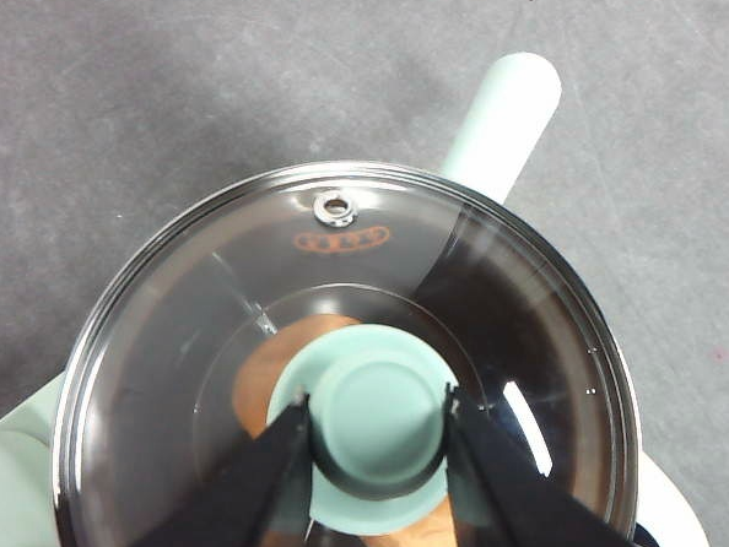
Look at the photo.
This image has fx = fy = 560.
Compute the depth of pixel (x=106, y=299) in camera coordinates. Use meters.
0.157 meters
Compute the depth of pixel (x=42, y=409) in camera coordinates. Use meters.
0.228 meters
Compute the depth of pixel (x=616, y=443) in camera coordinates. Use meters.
0.160 meters
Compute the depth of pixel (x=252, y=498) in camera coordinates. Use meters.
0.082 meters
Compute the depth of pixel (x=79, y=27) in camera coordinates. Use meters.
0.345 meters
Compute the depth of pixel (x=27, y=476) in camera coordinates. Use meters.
0.201 meters
